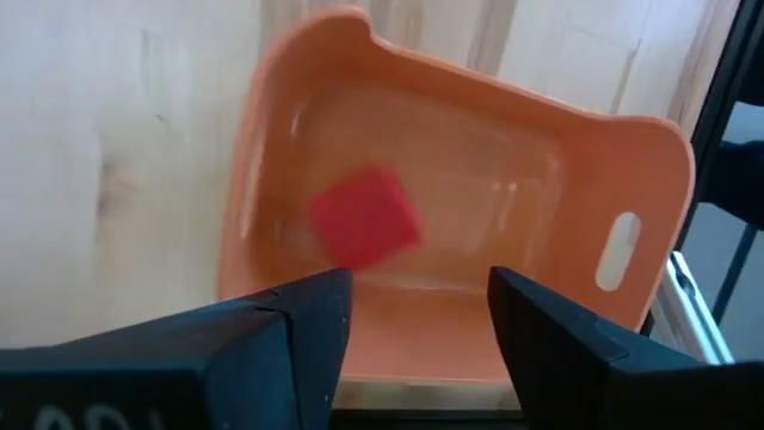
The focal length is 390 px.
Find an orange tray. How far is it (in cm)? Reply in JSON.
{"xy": [621, 169], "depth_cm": 16.1}
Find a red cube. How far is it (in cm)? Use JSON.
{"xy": [367, 215], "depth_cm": 16.7}
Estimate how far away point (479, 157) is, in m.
0.183
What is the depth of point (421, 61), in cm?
13.1
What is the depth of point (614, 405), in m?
0.056
